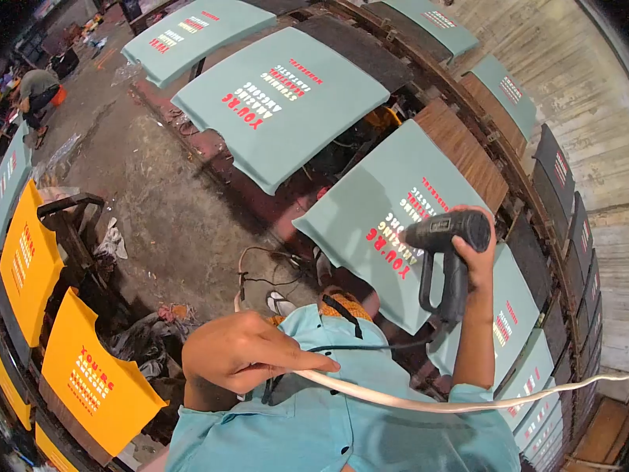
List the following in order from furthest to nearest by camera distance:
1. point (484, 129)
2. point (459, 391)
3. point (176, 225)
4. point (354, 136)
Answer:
1. point (176, 225)
2. point (354, 136)
3. point (484, 129)
4. point (459, 391)

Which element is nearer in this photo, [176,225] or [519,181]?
[519,181]

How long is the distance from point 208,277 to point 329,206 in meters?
1.095

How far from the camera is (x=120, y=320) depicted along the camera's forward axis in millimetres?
892

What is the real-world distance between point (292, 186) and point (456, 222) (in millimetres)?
1218

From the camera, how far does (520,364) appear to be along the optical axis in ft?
1.950

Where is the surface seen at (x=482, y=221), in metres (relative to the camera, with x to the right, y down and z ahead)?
(0.257, -0.026, 0.306)

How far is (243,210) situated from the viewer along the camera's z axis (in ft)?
4.607

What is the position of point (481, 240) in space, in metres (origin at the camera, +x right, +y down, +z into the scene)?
(0.253, 0.003, 0.305)

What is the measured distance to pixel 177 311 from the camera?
1259 millimetres

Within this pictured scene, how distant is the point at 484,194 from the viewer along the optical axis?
61.3 cm

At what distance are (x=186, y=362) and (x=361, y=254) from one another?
16.31 inches

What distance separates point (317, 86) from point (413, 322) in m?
0.645

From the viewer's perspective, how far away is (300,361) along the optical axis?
6.60 inches

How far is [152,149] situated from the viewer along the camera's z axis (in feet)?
4.438

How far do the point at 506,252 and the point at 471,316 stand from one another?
0.448m

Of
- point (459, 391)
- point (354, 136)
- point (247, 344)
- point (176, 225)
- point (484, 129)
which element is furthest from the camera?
point (176, 225)

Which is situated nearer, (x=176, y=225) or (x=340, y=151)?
(x=340, y=151)

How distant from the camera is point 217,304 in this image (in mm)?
1331

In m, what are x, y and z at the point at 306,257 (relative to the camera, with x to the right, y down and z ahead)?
(-0.047, 0.120, 1.387)

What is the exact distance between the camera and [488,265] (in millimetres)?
313

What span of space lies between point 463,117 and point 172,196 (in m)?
1.584
